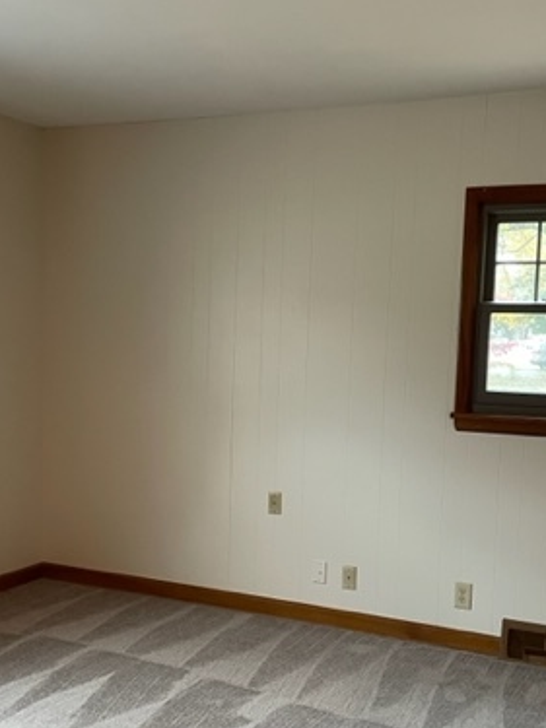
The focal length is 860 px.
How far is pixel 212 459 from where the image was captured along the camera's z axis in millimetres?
4351

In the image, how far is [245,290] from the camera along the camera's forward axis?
4.25 meters

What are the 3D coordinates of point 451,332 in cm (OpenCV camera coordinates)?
(79, -13, 380)

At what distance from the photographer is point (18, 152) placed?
15.1 feet

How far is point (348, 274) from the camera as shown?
4.01 metres

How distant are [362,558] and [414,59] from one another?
2.17m

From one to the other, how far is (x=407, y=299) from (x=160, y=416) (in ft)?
4.73

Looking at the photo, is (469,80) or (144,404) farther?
(144,404)

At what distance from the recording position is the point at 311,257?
410 centimetres

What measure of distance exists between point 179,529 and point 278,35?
246 centimetres

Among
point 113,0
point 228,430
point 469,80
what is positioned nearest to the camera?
point 113,0

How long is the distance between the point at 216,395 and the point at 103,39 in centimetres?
177

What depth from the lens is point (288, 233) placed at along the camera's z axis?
163 inches

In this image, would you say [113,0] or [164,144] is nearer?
[113,0]

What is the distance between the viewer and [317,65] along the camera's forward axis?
3.40 meters

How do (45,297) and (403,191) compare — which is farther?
(45,297)

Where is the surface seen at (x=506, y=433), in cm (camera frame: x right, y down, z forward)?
(101, 31, 371)

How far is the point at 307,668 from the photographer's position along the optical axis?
3.51 metres

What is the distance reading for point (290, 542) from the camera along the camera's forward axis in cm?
416

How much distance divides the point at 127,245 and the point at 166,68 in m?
1.22

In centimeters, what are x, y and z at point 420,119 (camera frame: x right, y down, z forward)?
(65, -107, 387)

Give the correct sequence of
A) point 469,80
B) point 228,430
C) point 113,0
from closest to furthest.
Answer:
1. point 113,0
2. point 469,80
3. point 228,430

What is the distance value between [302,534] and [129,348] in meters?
1.35
